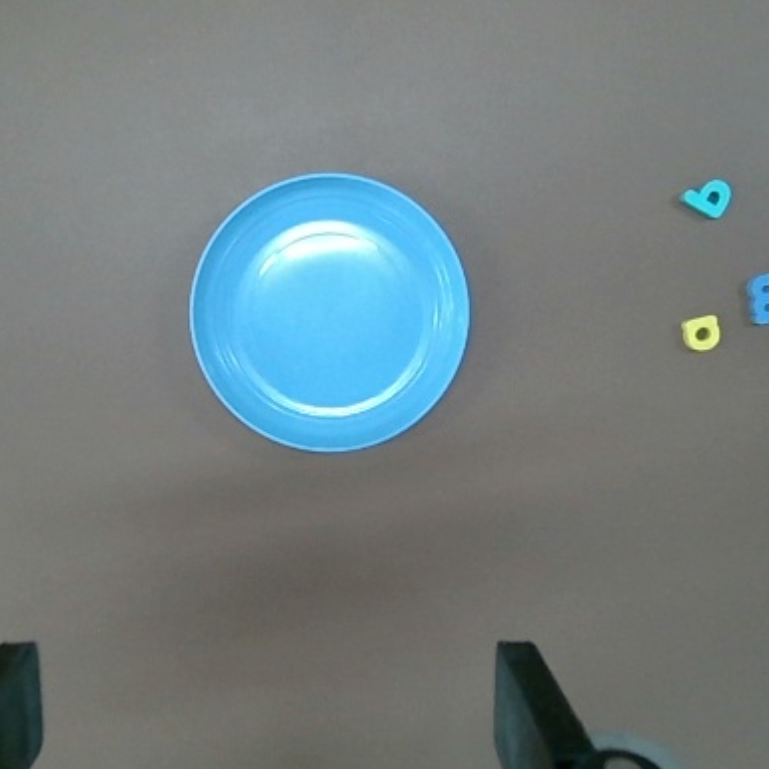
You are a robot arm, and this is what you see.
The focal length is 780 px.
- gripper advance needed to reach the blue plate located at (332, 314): 409 millimetres
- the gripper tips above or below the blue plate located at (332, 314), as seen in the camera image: below
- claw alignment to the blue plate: 20 millimetres to the right, then 64 millimetres up
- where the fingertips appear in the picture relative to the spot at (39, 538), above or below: below
